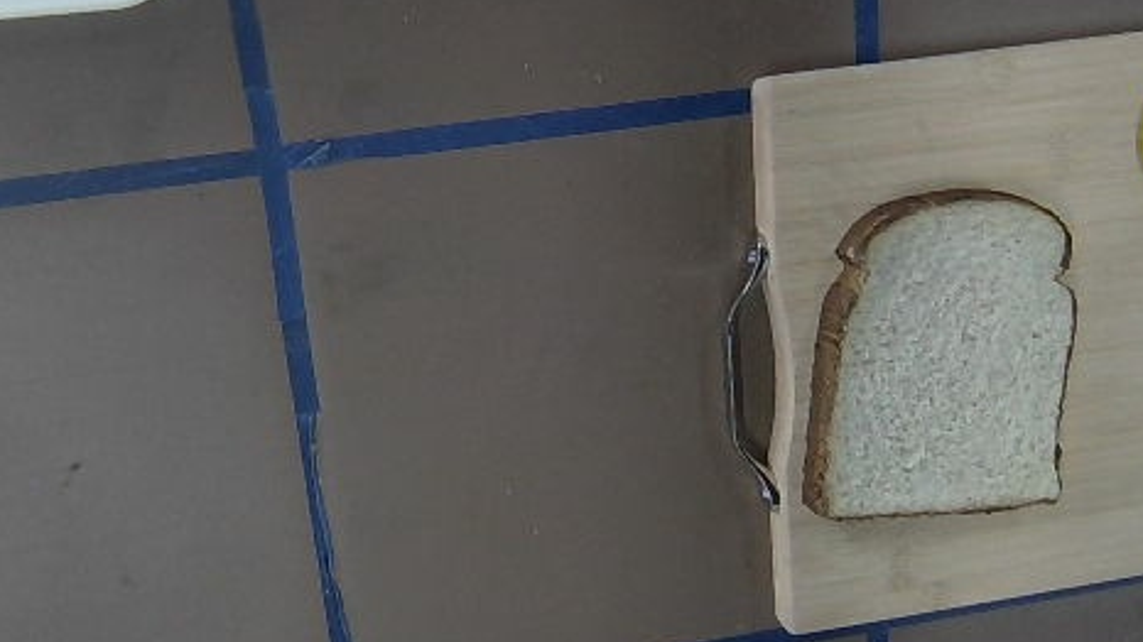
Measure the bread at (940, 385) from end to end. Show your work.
Actual size ≈ 13.5 cm
Edge pixels: (929, 514), (958, 189)
Size in pixels = √((958 − 929)² + (514 − 189)²) = 326 px
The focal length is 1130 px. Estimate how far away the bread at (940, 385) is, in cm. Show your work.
Depth = focal length × actual size / size in pixels = 1130 × 13.5 / 326 = 46.8 cm
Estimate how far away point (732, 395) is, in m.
0.474
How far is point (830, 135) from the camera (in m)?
0.440
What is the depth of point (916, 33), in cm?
45.0
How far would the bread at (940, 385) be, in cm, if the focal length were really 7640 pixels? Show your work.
Depth = focal length × actual size / size in pixels = 7640 × 13.5 / 326 = 316.4 cm
